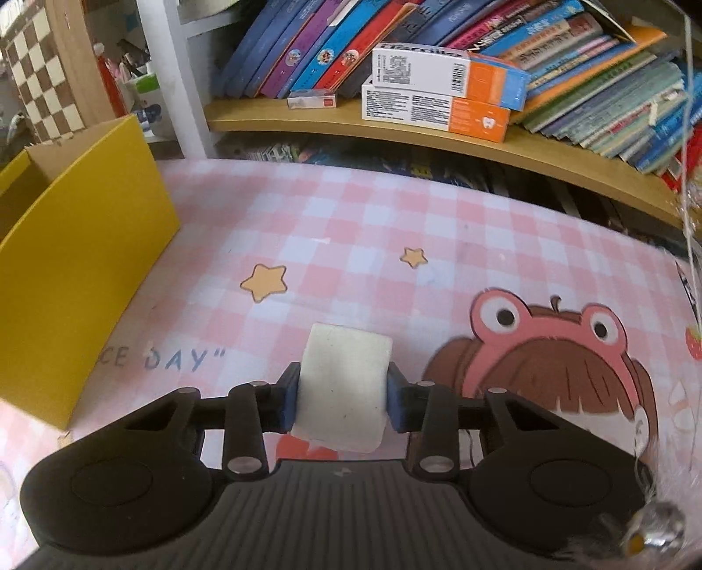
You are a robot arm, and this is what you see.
Compare the depth of the point at x=267, y=16 and the point at x=112, y=386. Which is farther? Reply in plain English.
The point at x=267, y=16.

Of the point at x=260, y=52 and the point at x=598, y=260, which lies nearer to the camera? Reply in plain English.
the point at x=598, y=260

Is the point at x=126, y=306 in excess of 0.5 metres from the lens? Return a boolean.
False

What's the distance to the point at x=491, y=307 from the camera position? Answer in meters. Reply in plain English.
0.208 metres.

Determine the distance from the point at x=598, y=260 to the point at x=112, y=386. Answer in meters. Reply in plain English.
Roughly 0.409 metres.

From where this photo was taken, how far away is the point at x=127, y=314? Answer in meters. Reply in plain English.
Looks like 0.220 metres.

